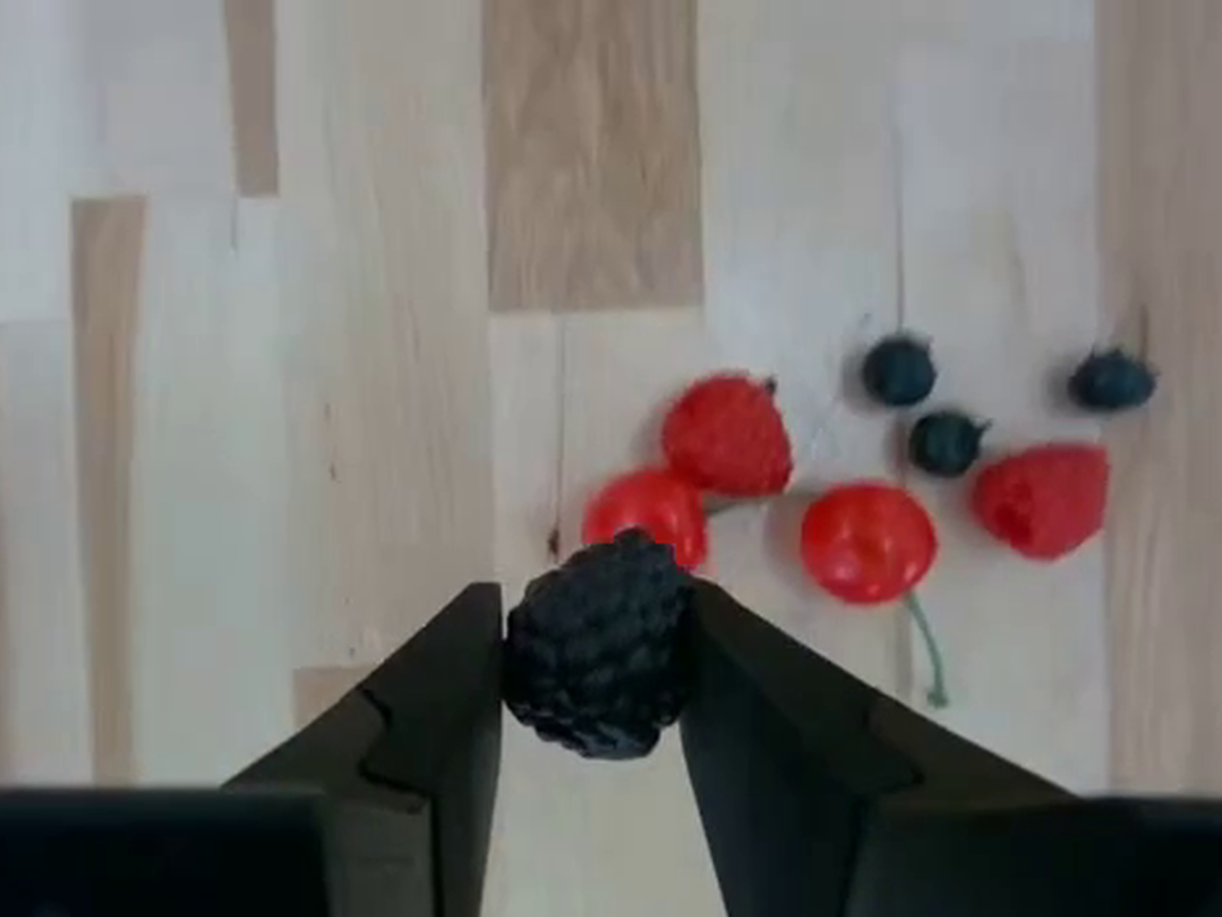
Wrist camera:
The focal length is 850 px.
Operator: Which way does the dark blackberry need to move relative to the camera to reach the red cherry, farther or closer?
Robot: Farther
Operator: In the photo, is the red cherry further right or further left than the dark blackberry?
Robot: Right
Operator: Given a maximum jaw aperture of 1cm, is the red cherry too wide to be grasped between the jaws? Answer yes or no.
Robot: Yes
